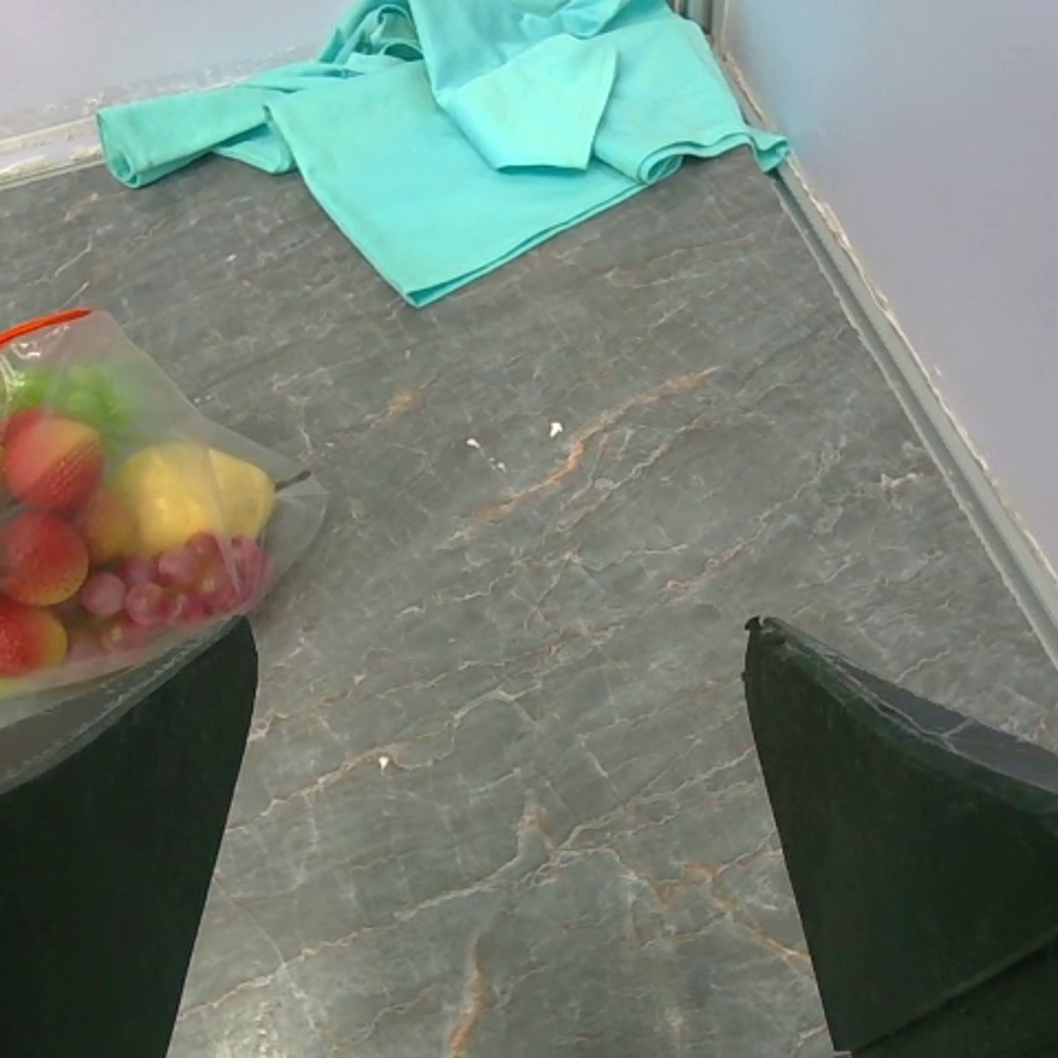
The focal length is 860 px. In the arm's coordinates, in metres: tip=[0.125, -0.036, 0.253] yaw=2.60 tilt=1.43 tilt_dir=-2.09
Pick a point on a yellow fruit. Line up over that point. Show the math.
Yellow fruit: at (181, 494)
Where the gripper would land: (595, 875)
Offset right in the picture: about -0.176 m
Offset up in the picture: about 0.158 m
Picture right, in the arm's axes = (cos(yaw), sin(yaw)) = (cos(2.60), sin(2.60)) = (-0.857, 0.516)
Picture up, in the arm's axes = (-sin(yaw), cos(yaw)) = (-0.516, -0.857)
Move = offset right * picture right + offset up * picture up = -0.176 * (-0.857, 0.516) + 0.158 * (-0.516, -0.857) = (0.069, -0.226) m
Target = tip + move = (0.125, -0.036) + (0.069, -0.226) = (0.194, -0.262) m
Distance to move = sqrt(0.069^2 + (-0.226)^2) = 0.236 m
Lined up already (within 0.02 m)? 0.236 >= 0.02, so no
